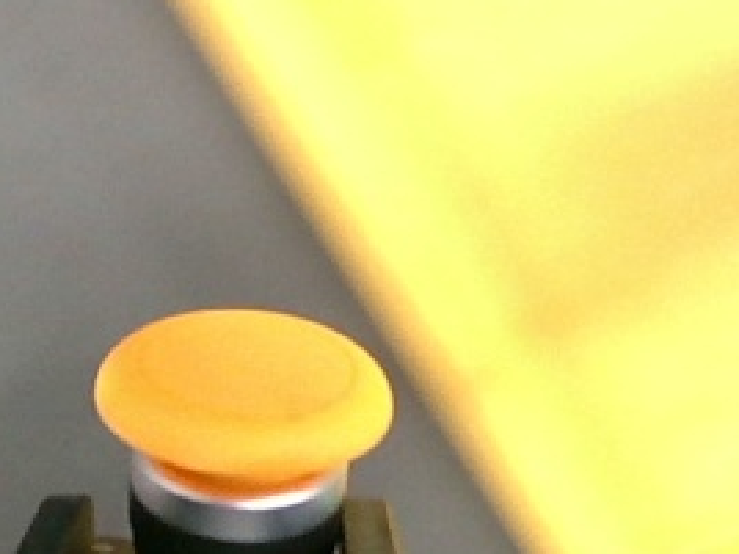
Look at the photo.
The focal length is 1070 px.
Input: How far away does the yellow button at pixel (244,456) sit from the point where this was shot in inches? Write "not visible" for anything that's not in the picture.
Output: 4.9
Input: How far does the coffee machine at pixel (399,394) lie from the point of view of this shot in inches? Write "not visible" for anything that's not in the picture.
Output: not visible
